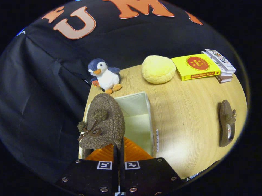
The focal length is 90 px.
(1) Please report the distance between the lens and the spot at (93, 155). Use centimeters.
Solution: 7.7
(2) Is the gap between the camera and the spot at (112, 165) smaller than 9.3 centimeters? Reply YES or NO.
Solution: YES.
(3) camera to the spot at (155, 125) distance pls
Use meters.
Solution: 0.336
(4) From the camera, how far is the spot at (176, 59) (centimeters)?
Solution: 44.1
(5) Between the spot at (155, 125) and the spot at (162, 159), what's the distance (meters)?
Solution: 0.284
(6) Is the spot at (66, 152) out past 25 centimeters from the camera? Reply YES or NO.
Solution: YES.
